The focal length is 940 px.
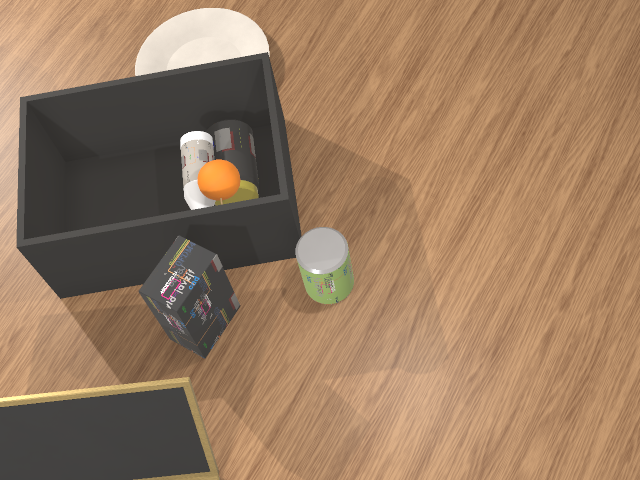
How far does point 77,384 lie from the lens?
136.2 cm

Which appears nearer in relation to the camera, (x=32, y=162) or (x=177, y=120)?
(x=32, y=162)

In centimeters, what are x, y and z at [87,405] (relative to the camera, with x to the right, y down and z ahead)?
(-29.2, 20.8, 117.4)

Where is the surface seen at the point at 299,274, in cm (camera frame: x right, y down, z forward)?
(-3.1, 5.2, 140.6)

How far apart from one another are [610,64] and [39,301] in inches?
38.71

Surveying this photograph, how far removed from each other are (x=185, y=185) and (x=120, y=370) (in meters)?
0.287

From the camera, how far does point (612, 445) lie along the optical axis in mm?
1235

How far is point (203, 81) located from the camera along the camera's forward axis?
55.89 inches

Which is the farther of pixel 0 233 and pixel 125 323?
pixel 0 233

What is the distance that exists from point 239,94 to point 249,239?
0.251 meters

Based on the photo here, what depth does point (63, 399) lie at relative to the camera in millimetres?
1167

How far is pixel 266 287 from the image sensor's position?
1402 millimetres

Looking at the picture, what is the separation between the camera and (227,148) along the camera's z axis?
56.48 inches

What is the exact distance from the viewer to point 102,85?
4.601ft

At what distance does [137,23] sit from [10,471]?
2.708 feet

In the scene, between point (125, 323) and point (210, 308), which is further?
point (125, 323)

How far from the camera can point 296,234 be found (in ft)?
4.458
